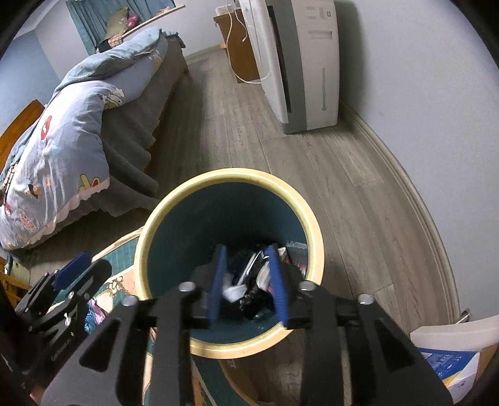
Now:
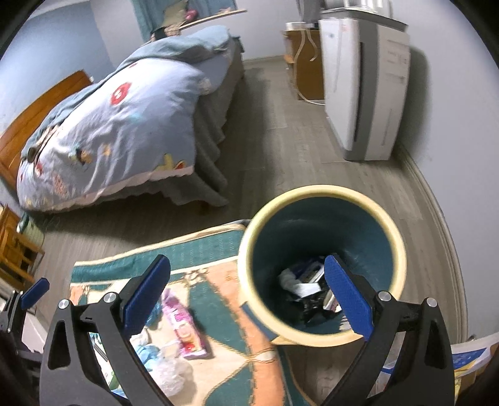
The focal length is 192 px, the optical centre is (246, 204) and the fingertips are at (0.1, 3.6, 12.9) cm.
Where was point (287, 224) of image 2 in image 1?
[191, 219]
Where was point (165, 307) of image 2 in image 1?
[96, 316]
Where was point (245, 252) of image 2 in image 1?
[139, 258]
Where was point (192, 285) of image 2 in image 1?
[114, 293]
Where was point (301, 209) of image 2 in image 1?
[201, 201]
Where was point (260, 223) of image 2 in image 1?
[152, 225]
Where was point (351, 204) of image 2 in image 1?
[251, 186]
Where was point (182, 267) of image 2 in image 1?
[107, 277]
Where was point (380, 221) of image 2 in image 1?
[287, 199]
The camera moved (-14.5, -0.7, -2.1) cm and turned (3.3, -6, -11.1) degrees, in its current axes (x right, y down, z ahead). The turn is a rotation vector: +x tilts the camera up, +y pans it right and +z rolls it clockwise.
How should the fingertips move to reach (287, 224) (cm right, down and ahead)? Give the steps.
Same point in image 1: (191, 219)
Lens distortion: small
Corrected for the turn = (191, 219) rotated by (-3.3, 6, 11.1) degrees = (209, 221)
Parallax in x = 209 - 287 = -78 px
Pixels from centre = 209 - 246 = -37 px
Depth = (focal length * move right - pixels from centre * move ahead) / parallax = (192 * (-14.5) - (-37) * (-2.1)) / (-78) = (-2784 - 77.7) / (-78) = -2861.7 / (-78) = 36.7 cm
Right of the camera = (x - centre x) * depth / focal length = (287 - 246) * 36.7 / 192 = 7.8 cm
Down from the camera = (y - centre y) * depth / focal length = (224 - 204) * 36.7 / 192 = 3.8 cm
From the fingertips = (right, down, depth) - fingertips = (7.8, 3.8, 36.7) - (0.1, 3.6, 12.9) = (7.7, 0.2, 23.8) cm
Between the fingers? no
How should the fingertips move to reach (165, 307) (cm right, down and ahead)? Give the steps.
Same point in image 1: (96, 316)
Lens distortion: too large to triangulate
Depth by eye ≈ 25.8 cm
Right of the camera ≈ -13.2 cm
Down from the camera ≈ 16.7 cm
From the fingertips = (right, down, depth) - fingertips = (-13.2, 16.7, 25.8) - (0.1, 3.6, 12.9) = (-13.3, 13.1, 12.9) cm
Between the fingers? no
